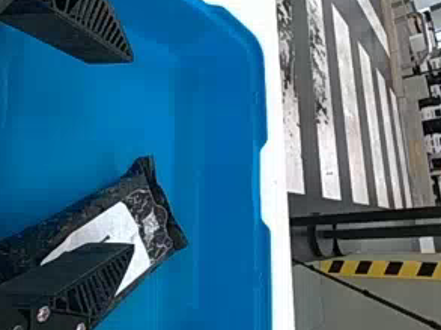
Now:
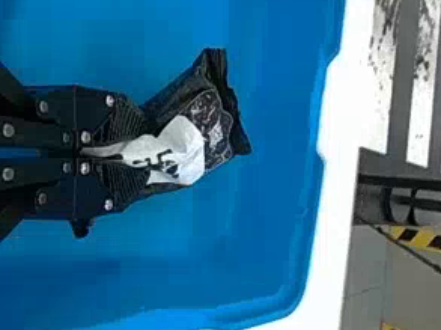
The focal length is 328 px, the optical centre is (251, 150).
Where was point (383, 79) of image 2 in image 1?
[291, 127]
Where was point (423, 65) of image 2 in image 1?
[322, 111]
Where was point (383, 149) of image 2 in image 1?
[301, 190]
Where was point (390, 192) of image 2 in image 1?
[314, 229]
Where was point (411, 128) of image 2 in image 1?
[322, 167]
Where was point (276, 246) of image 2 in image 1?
[241, 311]
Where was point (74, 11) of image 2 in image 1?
[51, 141]
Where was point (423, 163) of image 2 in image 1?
[337, 196]
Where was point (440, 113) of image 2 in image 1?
[342, 150]
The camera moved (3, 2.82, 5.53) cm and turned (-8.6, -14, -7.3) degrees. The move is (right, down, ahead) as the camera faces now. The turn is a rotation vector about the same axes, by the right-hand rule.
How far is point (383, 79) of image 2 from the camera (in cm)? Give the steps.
In image 1: (291, 127)
Lens distortion: small
Corrected for the turn = (291, 127) rotated by (8.6, 14, 7.3) degrees = (385, 85)
Shift in y = 85 - 79 = 6 px, too small to triangulate
Depth by eye ≈ 207.4 cm
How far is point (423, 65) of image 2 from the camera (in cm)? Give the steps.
In image 1: (322, 111)
Lens distortion: small
Corrected for the turn = (322, 111) rotated by (8.6, 14, 7.3) degrees = (425, 70)
Shift in y = 70 - 65 = 5 px, too small to triangulate
Depth by eye ≈ 250.5 cm
